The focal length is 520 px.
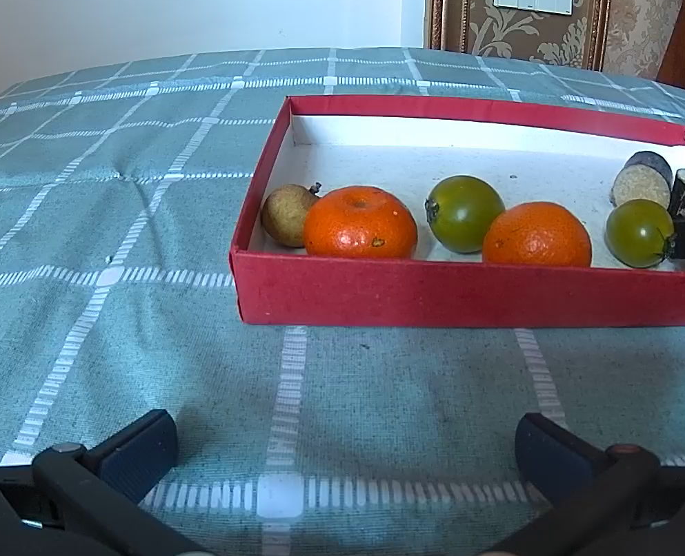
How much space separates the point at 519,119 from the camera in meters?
0.32

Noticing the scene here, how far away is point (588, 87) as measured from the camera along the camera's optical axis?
0.51 metres

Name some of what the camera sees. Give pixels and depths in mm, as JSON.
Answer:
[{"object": "small brown fruit", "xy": [287, 213], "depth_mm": 217}, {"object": "red box", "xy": [499, 299], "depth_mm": 180}, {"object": "green checked cloth", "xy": [37, 244], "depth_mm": 244}]

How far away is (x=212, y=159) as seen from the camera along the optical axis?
1.062ft

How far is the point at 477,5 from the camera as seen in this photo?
2.531 ft

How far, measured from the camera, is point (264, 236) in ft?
0.74

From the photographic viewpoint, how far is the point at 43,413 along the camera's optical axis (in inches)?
6.05

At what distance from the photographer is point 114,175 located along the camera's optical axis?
1.006 ft

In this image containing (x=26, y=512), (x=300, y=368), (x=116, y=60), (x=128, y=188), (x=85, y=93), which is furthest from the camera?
(x=116, y=60)

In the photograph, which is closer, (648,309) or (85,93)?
(648,309)

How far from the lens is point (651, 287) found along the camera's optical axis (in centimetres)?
17.2

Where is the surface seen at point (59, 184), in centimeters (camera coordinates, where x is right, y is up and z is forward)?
(-18.8, 6.4, 30.2)

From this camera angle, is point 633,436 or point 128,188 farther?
point 128,188

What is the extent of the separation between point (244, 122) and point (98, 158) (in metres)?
0.12

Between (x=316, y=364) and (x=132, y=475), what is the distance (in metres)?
0.08

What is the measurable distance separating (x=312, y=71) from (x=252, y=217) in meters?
0.35

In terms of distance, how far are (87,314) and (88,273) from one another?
0.03 meters

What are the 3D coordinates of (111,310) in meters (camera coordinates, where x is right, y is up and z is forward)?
(-0.097, -0.013, 0.200)
